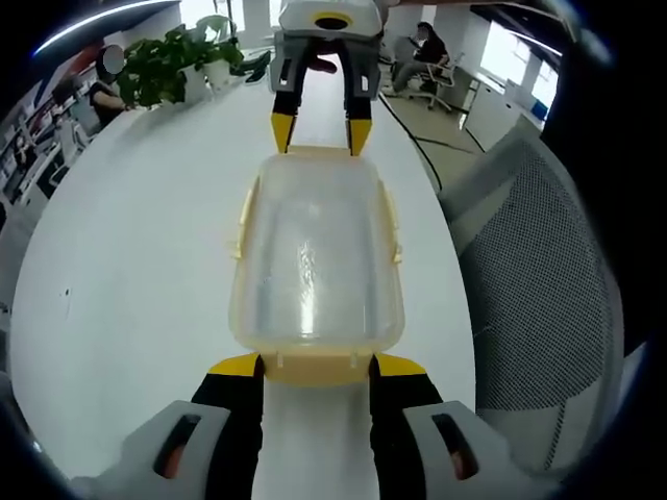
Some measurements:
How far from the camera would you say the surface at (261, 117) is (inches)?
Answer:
About 14.8 in
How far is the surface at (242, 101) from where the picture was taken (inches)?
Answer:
About 16.8 in
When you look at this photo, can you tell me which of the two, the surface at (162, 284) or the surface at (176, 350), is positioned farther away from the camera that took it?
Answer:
The surface at (162, 284)
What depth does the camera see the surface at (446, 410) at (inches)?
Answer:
About 2.0 in
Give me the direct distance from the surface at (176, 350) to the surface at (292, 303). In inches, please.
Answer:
About 5.3 in
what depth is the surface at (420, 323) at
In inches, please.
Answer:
About 7.7 in
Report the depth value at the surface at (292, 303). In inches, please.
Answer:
About 6.9 in
